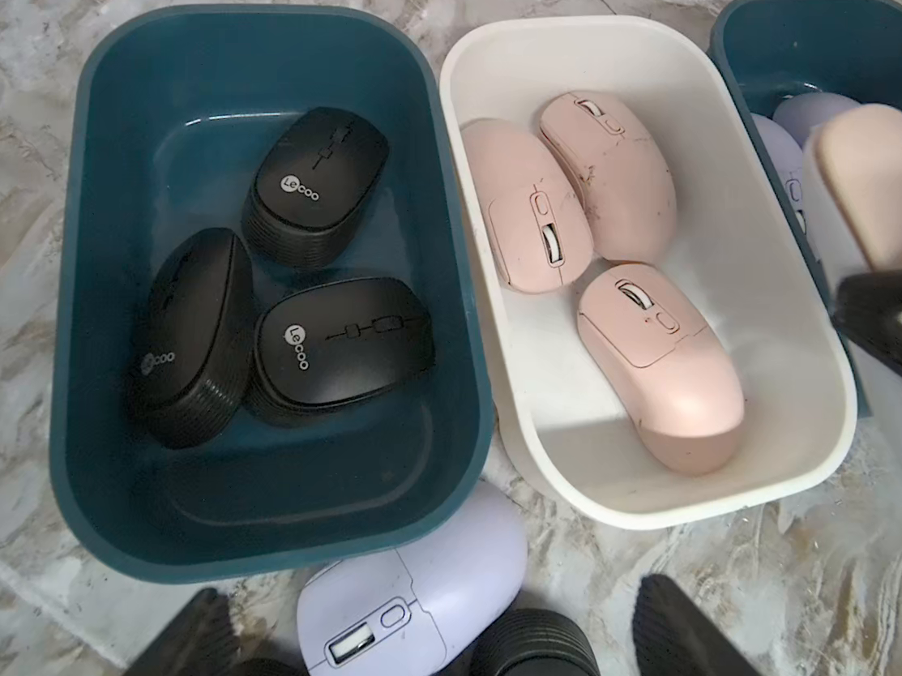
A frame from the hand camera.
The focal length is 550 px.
Question: Which way across the photo must the pink mouse near x=651, y=341 be dragged so that it reaches the black mouse near x=316, y=176? Answer right or left.
Answer: left

Question: Which way do we move the white bin near x=575, y=450 to line it up with the gripper, right or left in the photo?
Answer: left

Question: vertically in the picture, does the pink mouse near x=651, y=341 go down or up to reach the black mouse near x=316, y=176?
Answer: up

Question: With respect to the picture, does the pink mouse near x=651, y=341 head down or up to reach the white bin near x=575, y=450?
Answer: down

